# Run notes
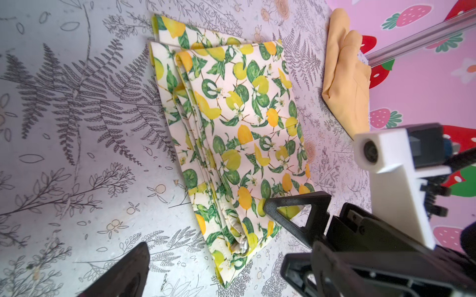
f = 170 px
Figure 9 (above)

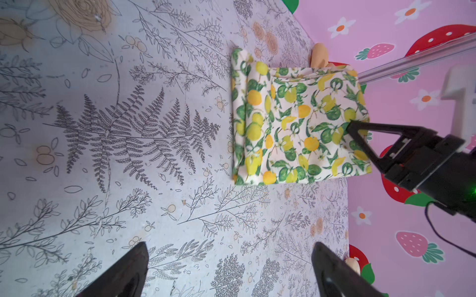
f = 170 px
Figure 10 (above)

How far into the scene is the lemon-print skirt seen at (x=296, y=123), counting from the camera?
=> That's 26.3 centimeters.
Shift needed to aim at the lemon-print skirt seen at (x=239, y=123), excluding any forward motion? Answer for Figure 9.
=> Jog 1.1 centimeters right and 3.4 centimeters up.
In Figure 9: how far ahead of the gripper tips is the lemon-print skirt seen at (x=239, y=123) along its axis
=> 12.1 centimeters along the approach axis.
